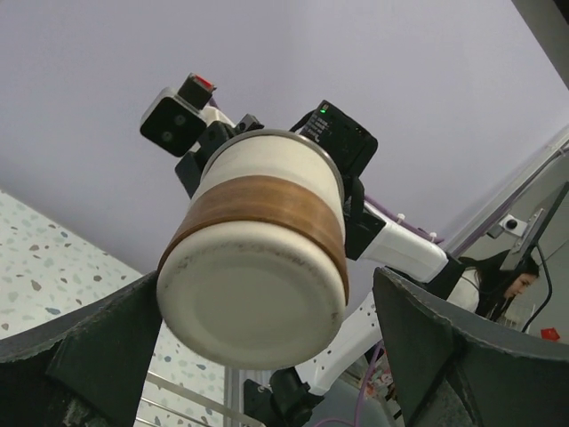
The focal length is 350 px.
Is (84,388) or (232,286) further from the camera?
(232,286)

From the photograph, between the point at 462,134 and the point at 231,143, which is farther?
the point at 462,134

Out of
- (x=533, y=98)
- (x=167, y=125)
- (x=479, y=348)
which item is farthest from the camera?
(x=533, y=98)

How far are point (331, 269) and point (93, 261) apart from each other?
0.698 metres

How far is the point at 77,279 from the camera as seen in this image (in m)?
0.610

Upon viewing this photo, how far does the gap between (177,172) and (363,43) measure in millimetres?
571

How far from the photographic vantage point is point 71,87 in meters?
0.657

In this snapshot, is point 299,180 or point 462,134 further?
point 462,134

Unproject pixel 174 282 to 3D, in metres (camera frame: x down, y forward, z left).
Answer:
(0.021, 0.112, 0.037)

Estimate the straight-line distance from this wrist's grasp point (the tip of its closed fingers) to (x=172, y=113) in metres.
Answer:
0.180

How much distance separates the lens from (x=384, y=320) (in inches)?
5.13

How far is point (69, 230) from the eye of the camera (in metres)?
0.742

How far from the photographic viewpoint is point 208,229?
108mm

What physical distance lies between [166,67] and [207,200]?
0.644 meters

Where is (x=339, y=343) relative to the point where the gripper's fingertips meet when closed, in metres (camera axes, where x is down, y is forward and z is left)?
(0.190, 0.432, -0.090)

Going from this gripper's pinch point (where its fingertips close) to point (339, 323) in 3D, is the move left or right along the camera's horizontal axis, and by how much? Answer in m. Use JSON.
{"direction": "right", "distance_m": 0.025}

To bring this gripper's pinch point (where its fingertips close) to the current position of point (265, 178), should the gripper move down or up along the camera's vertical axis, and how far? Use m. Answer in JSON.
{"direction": "up", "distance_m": 0.038}

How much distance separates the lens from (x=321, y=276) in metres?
0.108

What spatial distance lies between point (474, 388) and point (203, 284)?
0.258 ft

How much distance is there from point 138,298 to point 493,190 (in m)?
0.915

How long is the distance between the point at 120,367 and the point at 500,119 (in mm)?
894

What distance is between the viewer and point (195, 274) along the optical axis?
0.109m

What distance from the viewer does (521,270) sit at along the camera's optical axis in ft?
2.491

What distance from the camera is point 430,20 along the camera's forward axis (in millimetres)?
683

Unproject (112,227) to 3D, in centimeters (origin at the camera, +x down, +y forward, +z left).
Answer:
(2.4, 76.2, 39.3)

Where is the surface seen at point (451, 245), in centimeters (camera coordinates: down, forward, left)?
(7.5, 87.5, -40.8)

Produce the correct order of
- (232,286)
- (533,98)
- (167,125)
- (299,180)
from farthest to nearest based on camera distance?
(533,98), (167,125), (299,180), (232,286)
